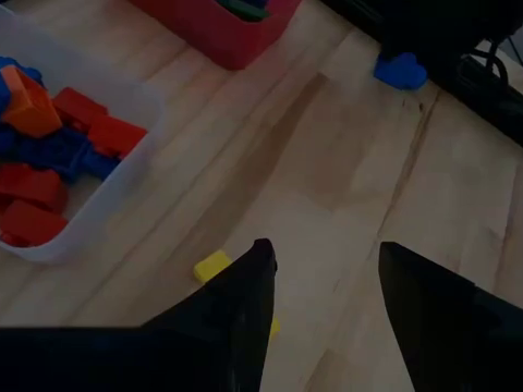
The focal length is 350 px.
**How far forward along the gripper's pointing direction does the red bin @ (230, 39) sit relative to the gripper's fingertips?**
~0.258 m

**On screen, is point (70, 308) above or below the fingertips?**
below

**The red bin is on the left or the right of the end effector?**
left

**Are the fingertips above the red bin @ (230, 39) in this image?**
no

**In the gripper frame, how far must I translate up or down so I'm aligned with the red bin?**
0.083 m up

